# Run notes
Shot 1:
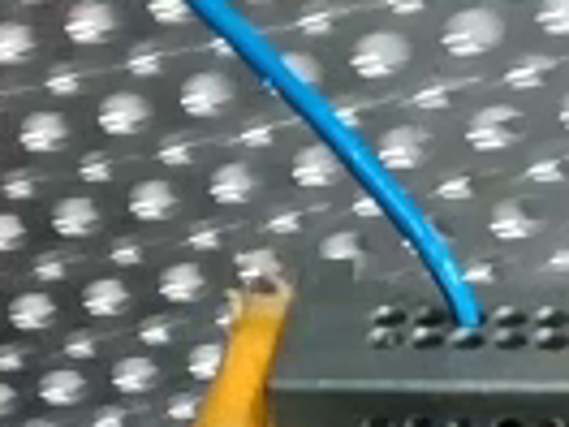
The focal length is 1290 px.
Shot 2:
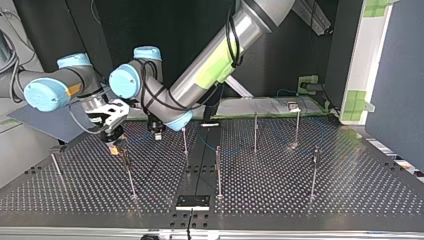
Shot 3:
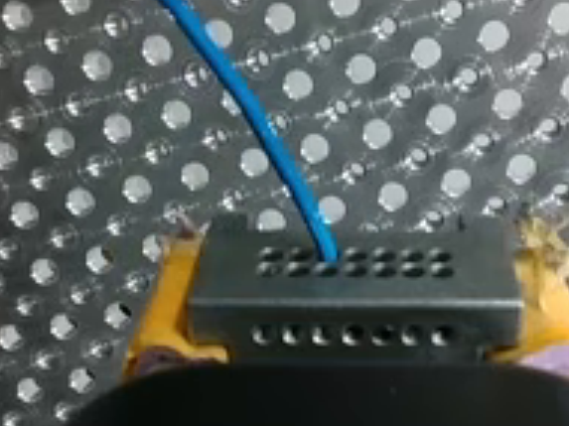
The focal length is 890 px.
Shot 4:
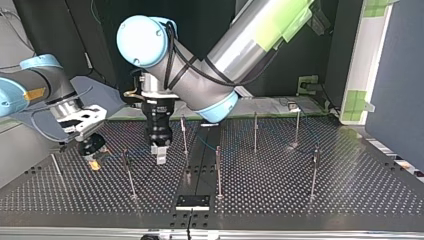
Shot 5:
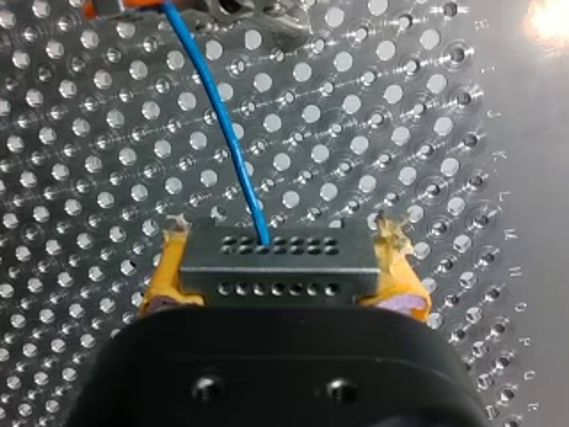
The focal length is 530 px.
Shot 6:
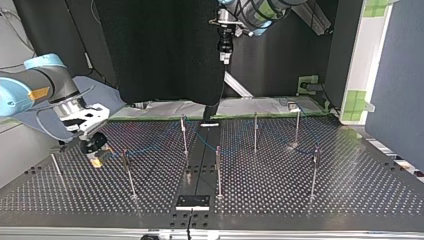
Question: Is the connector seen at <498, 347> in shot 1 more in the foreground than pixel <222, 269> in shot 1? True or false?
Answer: True

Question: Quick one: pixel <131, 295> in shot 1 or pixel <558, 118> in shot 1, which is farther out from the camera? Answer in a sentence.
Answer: Of pixel <558, 118> in shot 1 and pixel <131, 295> in shot 1, the one with the larger depth is pixel <131, 295> in shot 1.

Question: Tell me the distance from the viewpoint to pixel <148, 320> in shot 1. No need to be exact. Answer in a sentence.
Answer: The photo places pixel <148, 320> in shot 1 at a depth of 312 millimeters.

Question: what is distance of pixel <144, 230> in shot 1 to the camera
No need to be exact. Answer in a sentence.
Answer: The distance from the camera to pixel <144, 230> in shot 1 is 304 millimeters.

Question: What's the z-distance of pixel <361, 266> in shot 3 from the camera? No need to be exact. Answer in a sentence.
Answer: Pixel <361, 266> in shot 3 has a depth from the camera of 121 millimeters.

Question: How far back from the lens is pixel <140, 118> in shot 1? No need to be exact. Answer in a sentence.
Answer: The range from the camera to pixel <140, 118> in shot 1 is 294 millimeters.

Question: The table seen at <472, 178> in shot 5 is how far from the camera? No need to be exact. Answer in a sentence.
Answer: The table seen at <472, 178> in shot 5 has a depth from the camera of 265 millimeters.

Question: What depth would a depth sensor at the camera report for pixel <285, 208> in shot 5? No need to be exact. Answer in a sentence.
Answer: The distance between the lens and pixel <285, 208> in shot 5 is 282 millimeters.

